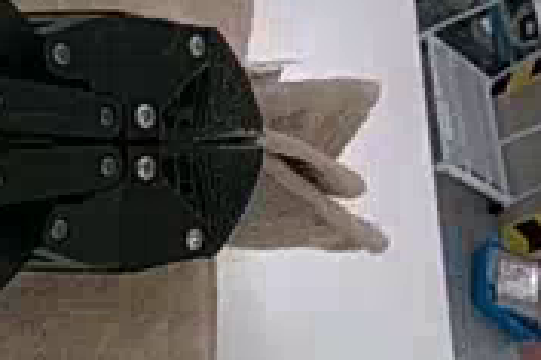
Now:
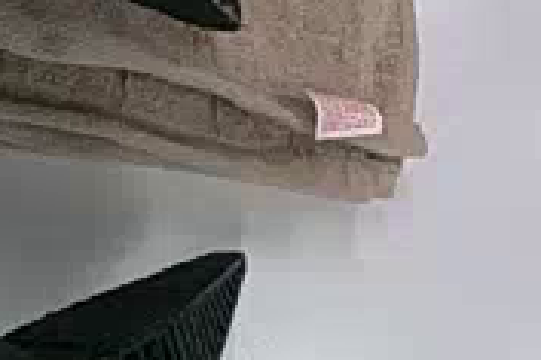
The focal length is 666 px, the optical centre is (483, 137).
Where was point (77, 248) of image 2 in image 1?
out of view
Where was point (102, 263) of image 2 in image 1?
out of view
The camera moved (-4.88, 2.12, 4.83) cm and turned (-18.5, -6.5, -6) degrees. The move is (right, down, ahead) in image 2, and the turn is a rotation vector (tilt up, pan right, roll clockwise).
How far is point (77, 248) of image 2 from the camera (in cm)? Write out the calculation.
Match in image 1: out of view, so can't triangulate
Depth ≈ 18.1 cm
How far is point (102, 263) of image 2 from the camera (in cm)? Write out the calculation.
Match in image 1: out of view, so can't triangulate
Depth ≈ 18.6 cm
